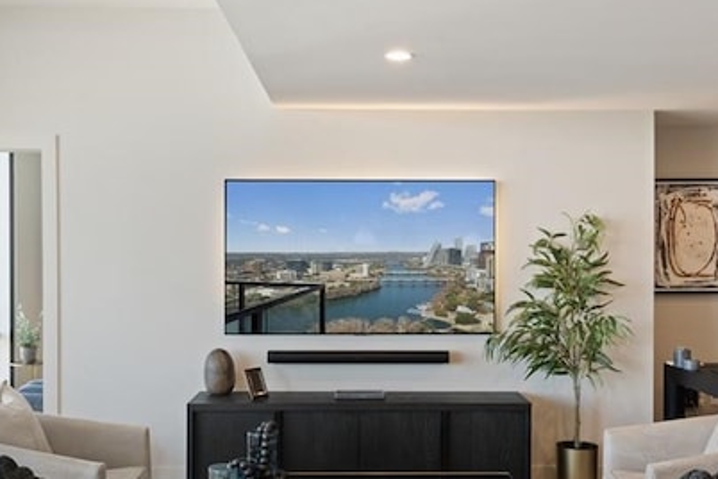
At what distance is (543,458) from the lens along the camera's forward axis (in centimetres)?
519

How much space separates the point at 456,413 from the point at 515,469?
19.1 inches

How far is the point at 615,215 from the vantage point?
5212 millimetres

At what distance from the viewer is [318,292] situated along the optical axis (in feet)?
16.9

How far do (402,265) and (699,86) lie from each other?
2043 millimetres

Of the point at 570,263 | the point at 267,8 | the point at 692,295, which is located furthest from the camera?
the point at 692,295

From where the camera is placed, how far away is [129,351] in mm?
5090

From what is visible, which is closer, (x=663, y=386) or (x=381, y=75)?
(x=381, y=75)

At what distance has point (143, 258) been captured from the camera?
5098 mm

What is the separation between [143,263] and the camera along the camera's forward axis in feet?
16.7

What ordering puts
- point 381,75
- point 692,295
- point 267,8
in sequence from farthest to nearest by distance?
point 692,295 > point 381,75 > point 267,8

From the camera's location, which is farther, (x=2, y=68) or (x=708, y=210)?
(x=708, y=210)

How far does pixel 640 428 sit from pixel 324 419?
184cm

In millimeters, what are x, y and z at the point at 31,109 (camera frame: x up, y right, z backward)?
(828, -2096, -5067)

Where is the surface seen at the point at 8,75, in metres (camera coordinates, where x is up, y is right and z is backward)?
(1.04, -2.24, -5.06)

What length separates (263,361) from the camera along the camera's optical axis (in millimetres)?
5168

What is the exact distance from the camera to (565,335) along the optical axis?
4990mm

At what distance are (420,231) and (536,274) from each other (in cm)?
81

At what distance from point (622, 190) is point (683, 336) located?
5.00ft

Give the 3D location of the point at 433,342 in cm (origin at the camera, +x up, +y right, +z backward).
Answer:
(-67, 49, -520)

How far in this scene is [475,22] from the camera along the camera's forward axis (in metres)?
3.20

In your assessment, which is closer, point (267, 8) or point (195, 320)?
point (267, 8)

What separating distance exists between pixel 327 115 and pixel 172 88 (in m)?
1.01
